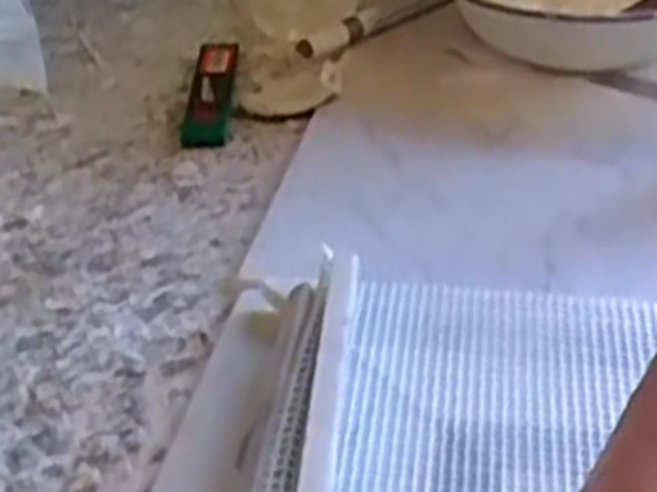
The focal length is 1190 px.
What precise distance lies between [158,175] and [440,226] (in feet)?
0.50

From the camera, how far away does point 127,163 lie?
0.61 meters

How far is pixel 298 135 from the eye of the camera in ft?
2.06

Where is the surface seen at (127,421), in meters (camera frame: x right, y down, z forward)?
(-0.076, 0.066, 0.447)

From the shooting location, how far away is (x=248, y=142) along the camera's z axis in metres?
0.62

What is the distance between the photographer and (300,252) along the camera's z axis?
505 mm

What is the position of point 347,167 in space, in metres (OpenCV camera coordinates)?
(0.009, -0.038, 0.578)

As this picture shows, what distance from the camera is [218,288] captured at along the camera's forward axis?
0.52 metres

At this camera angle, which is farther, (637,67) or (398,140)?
(637,67)

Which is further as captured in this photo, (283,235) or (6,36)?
(6,36)

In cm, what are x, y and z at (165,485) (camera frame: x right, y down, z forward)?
(-5.6, 8.2, 40.6)

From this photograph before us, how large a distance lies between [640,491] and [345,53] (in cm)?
43.6

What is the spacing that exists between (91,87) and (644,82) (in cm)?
30.8

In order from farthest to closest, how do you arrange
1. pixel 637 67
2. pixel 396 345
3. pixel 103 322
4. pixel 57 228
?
pixel 637 67, pixel 57 228, pixel 103 322, pixel 396 345

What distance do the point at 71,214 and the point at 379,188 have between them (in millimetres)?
149

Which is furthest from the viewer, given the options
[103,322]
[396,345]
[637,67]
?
[637,67]

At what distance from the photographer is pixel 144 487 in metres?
0.41

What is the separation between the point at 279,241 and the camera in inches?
20.54

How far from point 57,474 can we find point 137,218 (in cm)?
17.2

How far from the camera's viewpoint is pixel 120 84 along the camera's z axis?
689mm

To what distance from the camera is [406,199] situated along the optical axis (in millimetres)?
550

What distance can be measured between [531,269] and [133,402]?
17.5 centimetres
